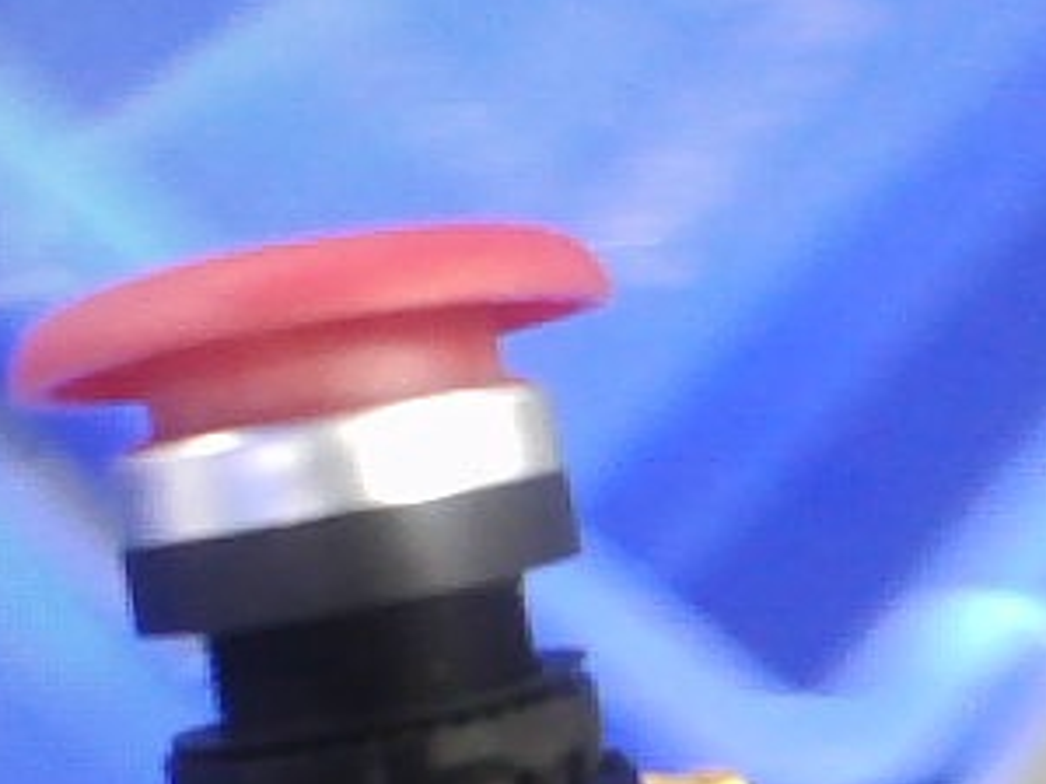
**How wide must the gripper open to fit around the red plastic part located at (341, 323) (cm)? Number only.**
1.1

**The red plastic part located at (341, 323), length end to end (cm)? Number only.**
4.0

